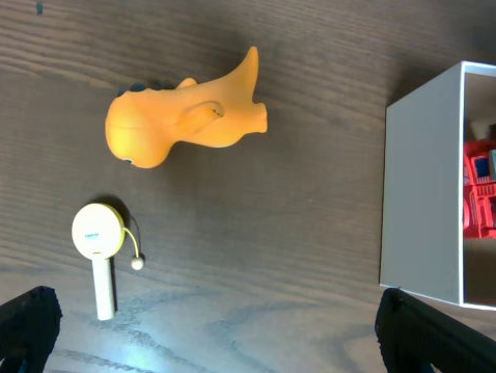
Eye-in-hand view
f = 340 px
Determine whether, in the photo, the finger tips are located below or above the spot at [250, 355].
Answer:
above
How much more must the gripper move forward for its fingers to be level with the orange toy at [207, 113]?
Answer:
approx. 18.8cm
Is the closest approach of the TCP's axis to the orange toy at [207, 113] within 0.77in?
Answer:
yes
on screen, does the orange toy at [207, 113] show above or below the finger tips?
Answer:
above
